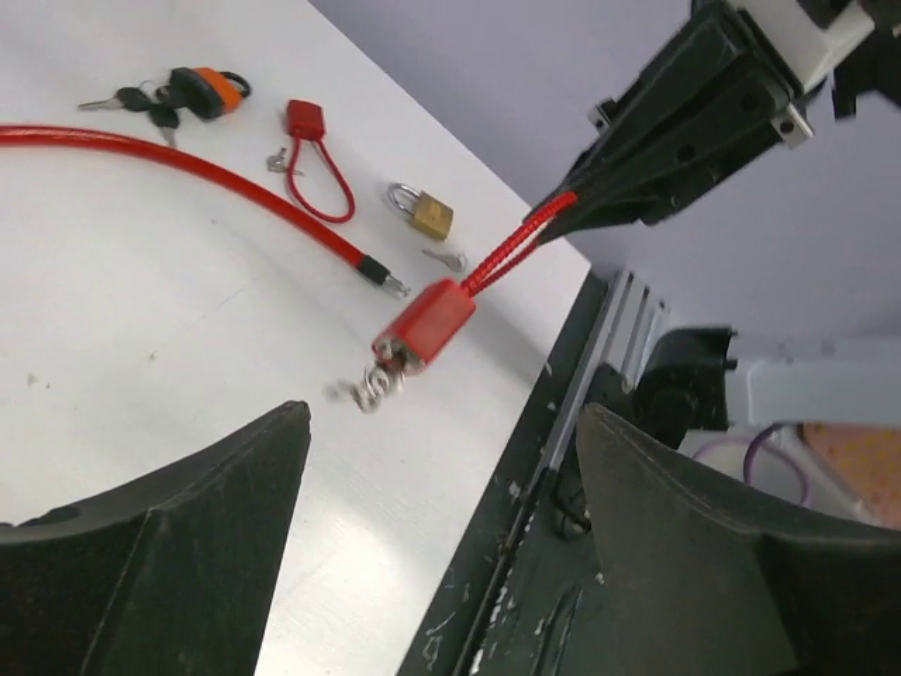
Which side of the image would the brass padlock move toward on its way to the black-headed key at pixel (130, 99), the left or the right?
Left.
which way does the brass padlock move in the image to get to the black-headed key, up or down?
Up.
